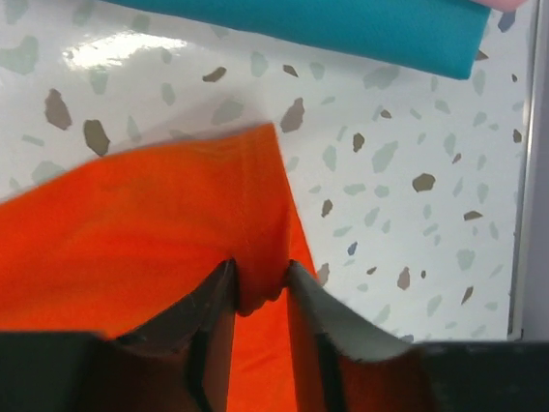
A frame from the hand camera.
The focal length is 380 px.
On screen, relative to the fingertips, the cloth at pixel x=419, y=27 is higher.
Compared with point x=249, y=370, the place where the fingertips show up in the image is higher.
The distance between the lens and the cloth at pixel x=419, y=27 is 0.165 meters.
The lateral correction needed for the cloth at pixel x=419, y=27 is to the right.
